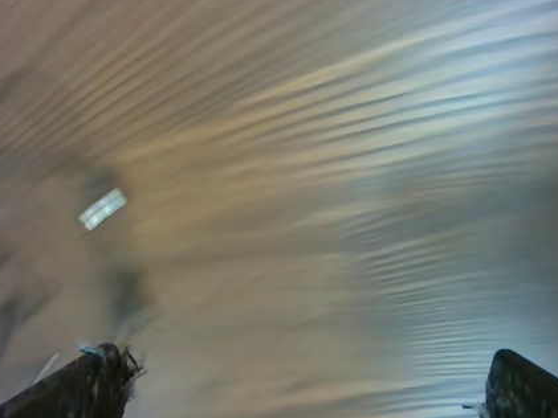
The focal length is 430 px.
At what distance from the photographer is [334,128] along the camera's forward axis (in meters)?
0.208

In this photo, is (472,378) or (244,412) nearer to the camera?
(472,378)

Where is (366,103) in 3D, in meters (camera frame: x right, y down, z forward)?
(0.041, -0.049, 0.198)

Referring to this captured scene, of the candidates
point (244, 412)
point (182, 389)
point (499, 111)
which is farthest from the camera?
point (182, 389)

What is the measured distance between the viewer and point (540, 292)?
17.6cm

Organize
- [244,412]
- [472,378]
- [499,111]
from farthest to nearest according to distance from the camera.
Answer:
[244,412] > [472,378] > [499,111]

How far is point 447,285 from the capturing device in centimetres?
19.6

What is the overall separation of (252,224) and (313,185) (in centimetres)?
4.6

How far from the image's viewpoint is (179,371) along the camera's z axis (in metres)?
0.307

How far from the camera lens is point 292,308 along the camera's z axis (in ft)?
0.804

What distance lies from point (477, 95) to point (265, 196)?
11.8cm

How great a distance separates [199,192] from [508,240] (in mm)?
169

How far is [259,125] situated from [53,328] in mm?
273

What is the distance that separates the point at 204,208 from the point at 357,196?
98 millimetres

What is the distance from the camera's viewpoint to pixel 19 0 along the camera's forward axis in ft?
1.001

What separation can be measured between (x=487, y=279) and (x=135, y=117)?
0.723 ft

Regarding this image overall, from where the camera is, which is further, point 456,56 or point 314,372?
point 314,372

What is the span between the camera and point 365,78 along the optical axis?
0.195 metres

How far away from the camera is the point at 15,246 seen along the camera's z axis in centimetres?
37.8

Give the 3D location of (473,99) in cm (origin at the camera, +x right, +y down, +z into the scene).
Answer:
(8.2, -4.6, 17.4)

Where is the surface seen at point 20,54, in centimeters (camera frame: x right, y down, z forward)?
(-18.1, -10.9, 31.8)

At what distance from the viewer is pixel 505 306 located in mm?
184

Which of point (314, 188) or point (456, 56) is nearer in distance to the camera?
point (456, 56)
